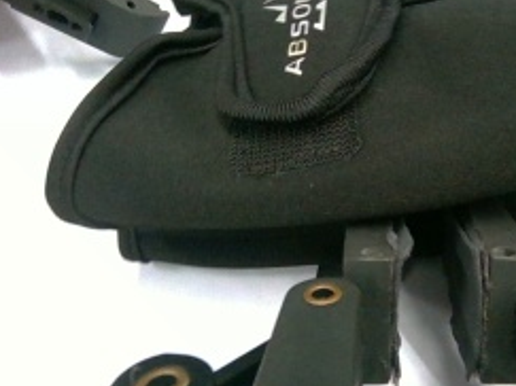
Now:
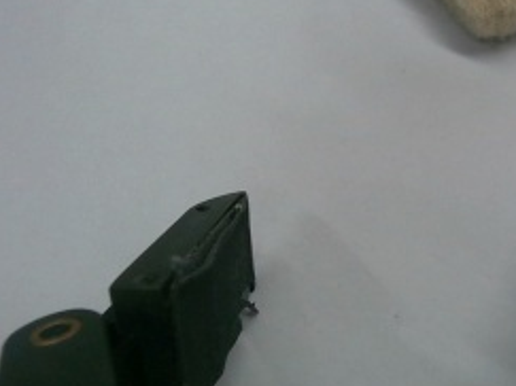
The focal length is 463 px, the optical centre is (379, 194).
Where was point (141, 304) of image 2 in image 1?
on the gripper
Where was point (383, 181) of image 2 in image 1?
out of view
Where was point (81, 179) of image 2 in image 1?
out of view
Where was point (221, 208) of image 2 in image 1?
on the gripper
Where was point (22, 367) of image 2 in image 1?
on the gripper
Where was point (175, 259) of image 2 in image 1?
on the gripper
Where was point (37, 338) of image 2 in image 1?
on the gripper
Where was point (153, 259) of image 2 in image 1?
on the gripper
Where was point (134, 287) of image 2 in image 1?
on the gripper
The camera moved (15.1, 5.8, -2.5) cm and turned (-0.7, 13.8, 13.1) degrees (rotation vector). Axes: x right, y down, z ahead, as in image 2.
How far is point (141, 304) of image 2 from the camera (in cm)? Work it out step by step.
Match in image 1: it moves with the camera, so can't triangulate
Depth by eye: about 6.0 cm
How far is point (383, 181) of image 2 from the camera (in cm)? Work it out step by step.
Match in image 1: out of view, so can't triangulate
Depth by eye: about 11.9 cm
